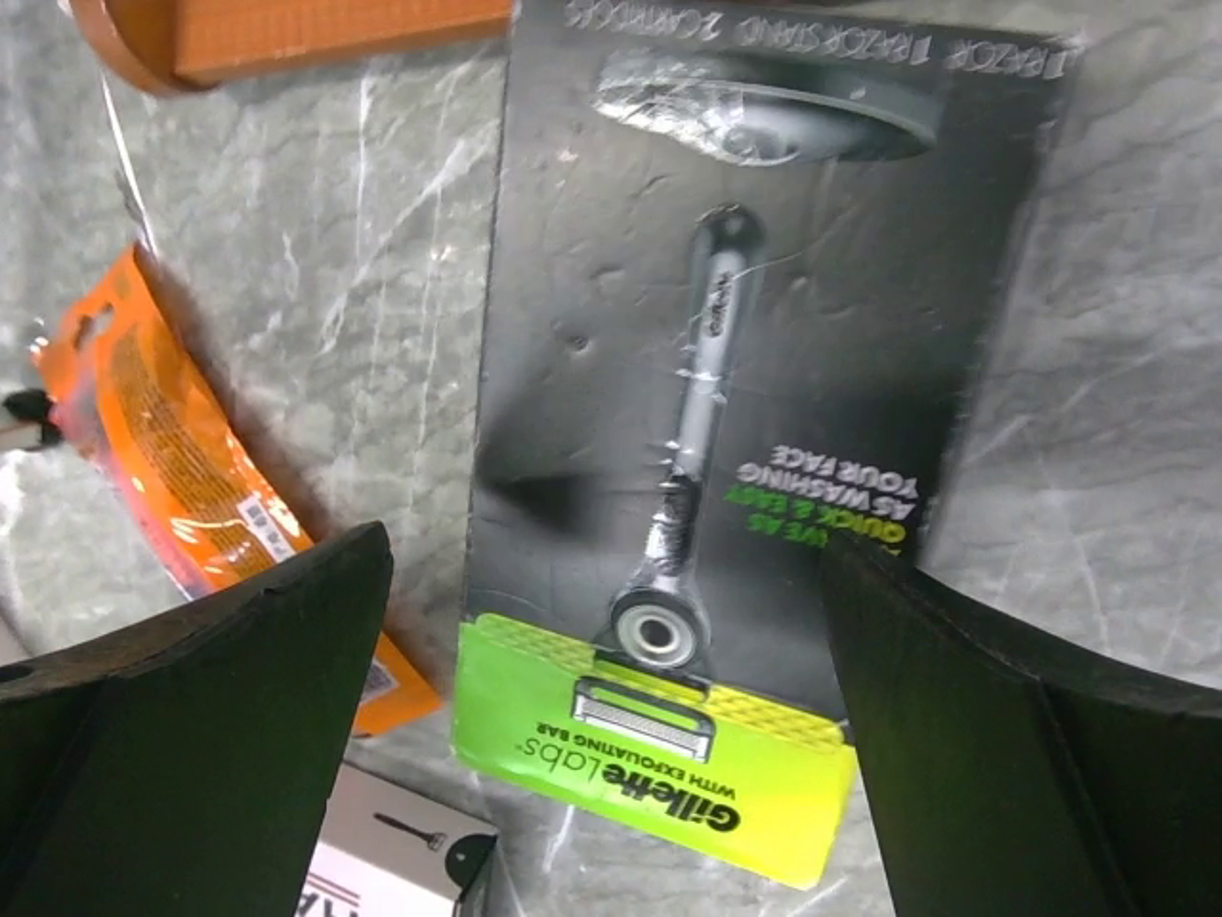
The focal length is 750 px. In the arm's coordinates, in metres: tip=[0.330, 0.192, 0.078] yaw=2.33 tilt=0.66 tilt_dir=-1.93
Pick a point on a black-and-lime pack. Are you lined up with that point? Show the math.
Black-and-lime pack: at (760, 209)
Spot straight below the gripper: (621, 523)
Offset right in the image ≈ 0.027 m
Offset up in the image ≈ 0.063 m
Image right, in the arm's axes = (cos(yaw), sin(yaw)) = (cos(2.33), sin(2.33)) = (-0.688, 0.725)
Image up, in the arm's axes = (-sin(yaw), cos(yaw)) = (-0.725, -0.688)
Move = offset right * image right + offset up * image up = 0.027 * (-0.688, 0.725) + 0.063 * (-0.725, -0.688) = (-0.064, -0.024) m
Goal = tip + move = (0.330, 0.192) + (-0.064, -0.024) = (0.266, 0.168) m
Distance to move = sqrt((-0.064)^2 + (-0.024)^2) = 0.068 m
Lined up (within 0.02 m)? 0.068 >= 0.02, so no
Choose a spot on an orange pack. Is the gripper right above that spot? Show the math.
Orange pack: at (138, 409)
Spot straight below the gripper: (621, 523)
Offset right in the image ≈ -0.176 m
Offset up in the image ≈ 0.005 m
Image right, in the arm's axes = (cos(yaw), sin(yaw)) = (cos(2.33), sin(2.33)) = (-0.688, 0.725)
Image up, in the arm's axes = (-sin(yaw), cos(yaw)) = (-0.725, -0.688)
Move = offset right * image right + offset up * image up = -0.176 * (-0.688, 0.725) + 0.005 * (-0.725, -0.688) = (0.117, -0.131) m
Goal = tip + move = (0.330, 0.192) + (0.117, -0.131) = (0.447, 0.061) m
Distance to move = sqrt(0.117^2 + (-0.131)^2) = 0.176 m
Lined up (within 0.02 m)? 0.176 >= 0.02, so no
